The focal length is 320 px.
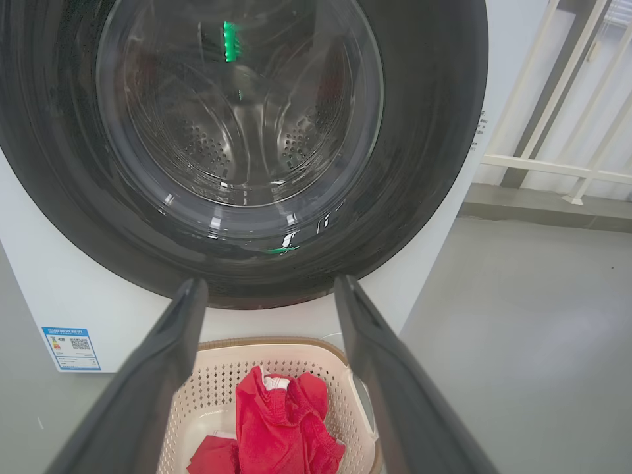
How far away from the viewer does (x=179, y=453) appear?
439mm

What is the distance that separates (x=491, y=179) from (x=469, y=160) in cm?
119.2

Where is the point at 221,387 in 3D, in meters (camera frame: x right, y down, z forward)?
(-0.155, 0.248, 0.500)

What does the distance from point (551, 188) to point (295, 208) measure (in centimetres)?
150.5

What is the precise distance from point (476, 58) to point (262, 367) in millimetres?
498

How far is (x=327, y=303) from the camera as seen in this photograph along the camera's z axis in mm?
501

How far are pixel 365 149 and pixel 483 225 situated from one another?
1.26 metres

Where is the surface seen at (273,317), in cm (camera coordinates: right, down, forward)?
(-7.0, 13.4, 52.1)

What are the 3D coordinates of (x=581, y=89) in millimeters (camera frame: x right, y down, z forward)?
(1002, -556, 1278)

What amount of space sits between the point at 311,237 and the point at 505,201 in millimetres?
1325

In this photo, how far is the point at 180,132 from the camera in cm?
37.3

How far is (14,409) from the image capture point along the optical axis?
416 mm

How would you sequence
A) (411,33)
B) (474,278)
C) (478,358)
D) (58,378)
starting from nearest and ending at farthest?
1. (411,33)
2. (58,378)
3. (478,358)
4. (474,278)

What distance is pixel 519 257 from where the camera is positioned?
1296 millimetres

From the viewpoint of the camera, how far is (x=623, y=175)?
4.803ft

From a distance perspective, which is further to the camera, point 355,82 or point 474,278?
point 474,278

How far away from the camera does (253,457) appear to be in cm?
42.6

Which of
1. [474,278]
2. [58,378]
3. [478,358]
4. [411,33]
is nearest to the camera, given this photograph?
[411,33]

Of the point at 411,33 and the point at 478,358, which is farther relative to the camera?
the point at 478,358

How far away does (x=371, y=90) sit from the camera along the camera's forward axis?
0.36 meters

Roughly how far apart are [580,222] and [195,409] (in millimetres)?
1783

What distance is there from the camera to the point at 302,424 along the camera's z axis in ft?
1.52
